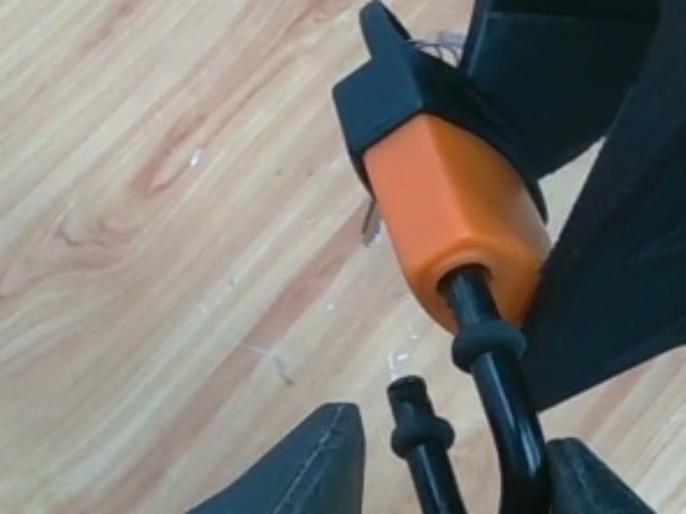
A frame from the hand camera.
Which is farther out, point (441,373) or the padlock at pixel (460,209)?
point (441,373)

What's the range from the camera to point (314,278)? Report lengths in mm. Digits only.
459

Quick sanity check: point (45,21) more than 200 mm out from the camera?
Yep.

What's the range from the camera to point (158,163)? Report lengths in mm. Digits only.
492

